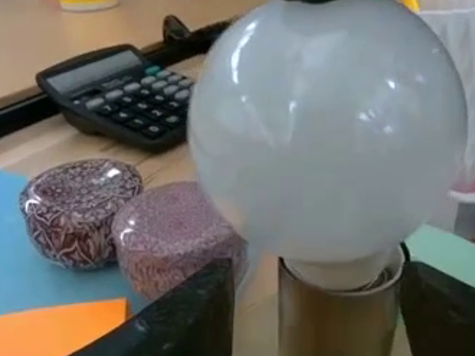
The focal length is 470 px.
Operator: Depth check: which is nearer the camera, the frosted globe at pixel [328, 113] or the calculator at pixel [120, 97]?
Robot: frosted globe
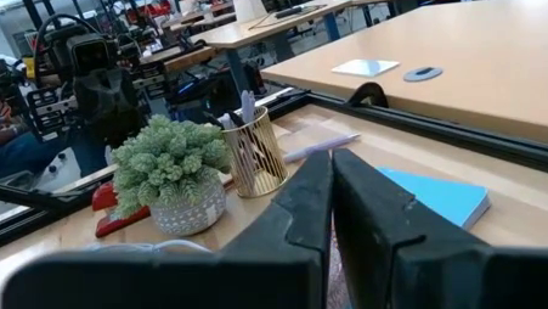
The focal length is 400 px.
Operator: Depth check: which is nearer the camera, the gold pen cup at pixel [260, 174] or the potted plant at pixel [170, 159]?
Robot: potted plant
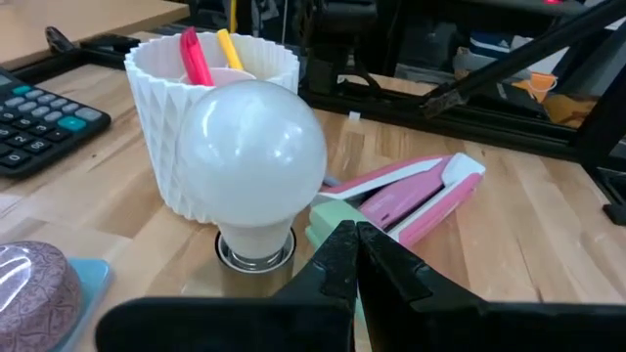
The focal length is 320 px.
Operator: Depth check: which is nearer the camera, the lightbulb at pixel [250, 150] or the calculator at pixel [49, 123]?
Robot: lightbulb
